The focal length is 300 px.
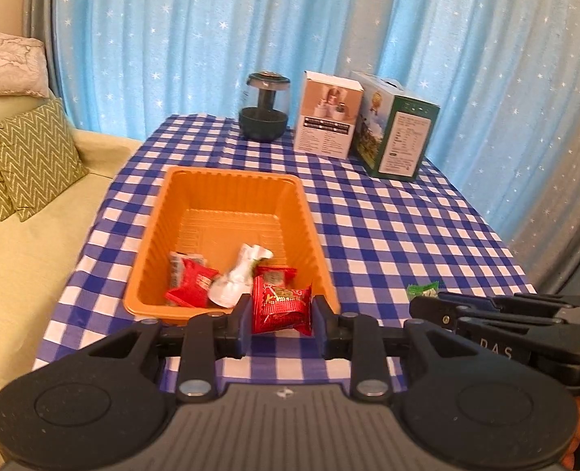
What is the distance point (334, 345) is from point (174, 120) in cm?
83.2

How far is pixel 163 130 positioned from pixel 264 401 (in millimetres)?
777

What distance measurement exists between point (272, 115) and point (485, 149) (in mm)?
764

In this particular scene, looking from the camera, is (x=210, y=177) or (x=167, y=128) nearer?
(x=210, y=177)

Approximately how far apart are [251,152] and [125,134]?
83.2 centimetres

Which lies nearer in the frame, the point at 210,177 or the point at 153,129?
the point at 210,177

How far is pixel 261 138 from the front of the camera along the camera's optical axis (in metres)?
0.718

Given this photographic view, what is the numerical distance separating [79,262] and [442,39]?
3.385 ft

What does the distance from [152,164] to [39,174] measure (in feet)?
2.309

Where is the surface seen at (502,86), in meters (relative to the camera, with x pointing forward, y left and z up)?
(0.730, -0.711, 0.489)

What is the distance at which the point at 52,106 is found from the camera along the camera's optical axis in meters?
0.856

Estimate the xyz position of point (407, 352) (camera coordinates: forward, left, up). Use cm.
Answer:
(8.7, -3.8, -3.8)

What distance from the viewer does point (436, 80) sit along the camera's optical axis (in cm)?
77.0

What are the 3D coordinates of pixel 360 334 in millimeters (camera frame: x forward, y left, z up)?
(87, -21, -30)

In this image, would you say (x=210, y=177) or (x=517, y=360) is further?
(x=210, y=177)

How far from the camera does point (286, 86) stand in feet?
2.204

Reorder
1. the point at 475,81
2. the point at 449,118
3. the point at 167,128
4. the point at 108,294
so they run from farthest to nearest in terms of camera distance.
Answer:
the point at 449,118
the point at 475,81
the point at 167,128
the point at 108,294

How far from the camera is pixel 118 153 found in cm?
101.7

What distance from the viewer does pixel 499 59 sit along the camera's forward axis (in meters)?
0.683

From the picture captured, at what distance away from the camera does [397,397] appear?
0.059 meters

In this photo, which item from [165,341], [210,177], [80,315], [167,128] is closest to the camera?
[165,341]

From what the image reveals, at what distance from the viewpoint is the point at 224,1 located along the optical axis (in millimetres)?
746

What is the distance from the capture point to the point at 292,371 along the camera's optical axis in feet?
1.003
